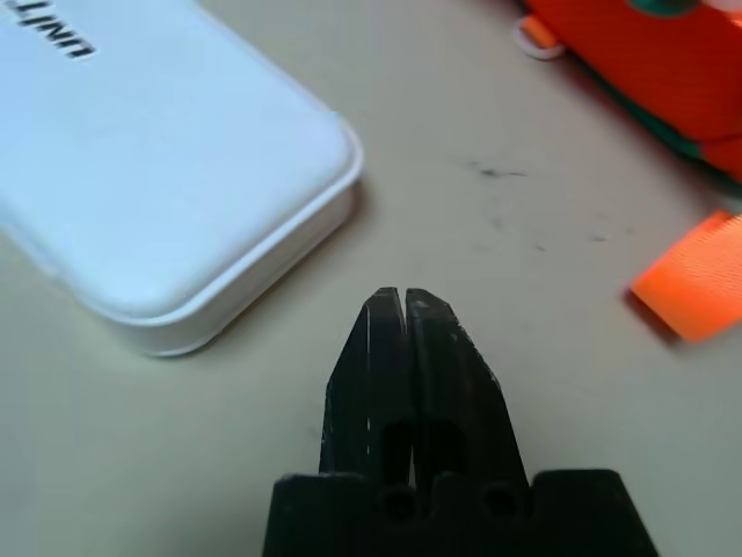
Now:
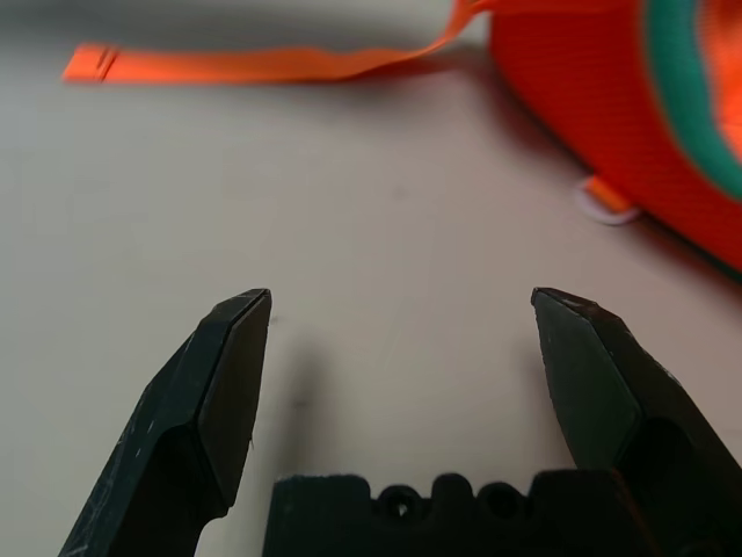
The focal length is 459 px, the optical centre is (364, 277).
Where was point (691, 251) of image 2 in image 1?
[602, 88]
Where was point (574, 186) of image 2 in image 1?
[513, 23]
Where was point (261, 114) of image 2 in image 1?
out of view
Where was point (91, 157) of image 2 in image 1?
out of view
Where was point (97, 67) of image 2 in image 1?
out of view
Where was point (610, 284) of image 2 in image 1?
[528, 102]
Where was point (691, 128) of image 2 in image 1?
out of view
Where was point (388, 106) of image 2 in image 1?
out of view
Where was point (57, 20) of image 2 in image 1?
out of view
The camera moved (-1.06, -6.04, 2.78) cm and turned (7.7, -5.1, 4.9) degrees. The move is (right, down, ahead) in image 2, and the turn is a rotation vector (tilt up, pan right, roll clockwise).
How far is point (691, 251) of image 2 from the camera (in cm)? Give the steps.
In image 1: (602, 88)
Lens distortion: small
Without the rotation = (602, 88) rotated by (-7.7, 5.1, -4.9) degrees = (628, 128)
Parallax in y = 128 − 251 = -123 px
Pixels from centre = 128 − 277 = -149 px
Depth = (focal length × move down − pixels from centre × move ahead) ÷ parallax = (459 × (-6.04) − (-149) × 2.78) ÷ (-123) = (-2772.36 − (-414.22)) ÷ (-123) = -2358.14 ÷ (-123) = 19.2 cm
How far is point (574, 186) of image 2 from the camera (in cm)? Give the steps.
In image 1: (513, 23)
Lens distortion: small
Without the rotation = (513, 23) rotated by (-7.7, 5.1, -4.9) degrees = (529, 79)
Parallax in y = 79 − 186 = -107 px
Pixels from centre = 79 − 277 = -198 px
Depth = (focal length × move down − pixels from centre × move ahead) ÷ parallax = (459 × (-6.04) − (-198) × 2.78) ÷ (-107) = (-2772.36 − (-550.44)) ÷ (-107) = -2221.92 ÷ (-107) = 20.8 cm
